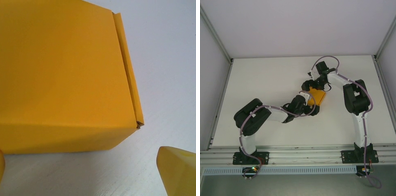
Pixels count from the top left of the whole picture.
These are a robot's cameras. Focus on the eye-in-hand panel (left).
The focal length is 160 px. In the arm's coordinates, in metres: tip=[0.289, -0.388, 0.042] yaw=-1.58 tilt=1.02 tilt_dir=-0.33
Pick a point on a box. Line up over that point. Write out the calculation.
Box: pixel (34, 73)
Where the gripper would land: (62, 161)
Error right in the image ≈ -0.034 m
Error up in the image ≈ 0.037 m
Image right, in the arm's axes = (cos(yaw), sin(yaw)) = (cos(-1.58), sin(-1.58)) = (-0.009, -1.000)
Image up, in the arm's axes = (-sin(yaw), cos(yaw)) = (1.000, -0.009)
Move = error right × image right + error up × image up = -0.034 × (-0.009, -1.000) + 0.037 × (1.000, -0.009) = (0.037, 0.034) m
Target = tip + move = (0.289, -0.388) + (0.037, 0.034) = (0.326, -0.354) m
Distance to move = √(0.037² + 0.034²) = 0.050 m
Lined up already (within 0.02 m)? 0.050 ≥ 0.02, so no
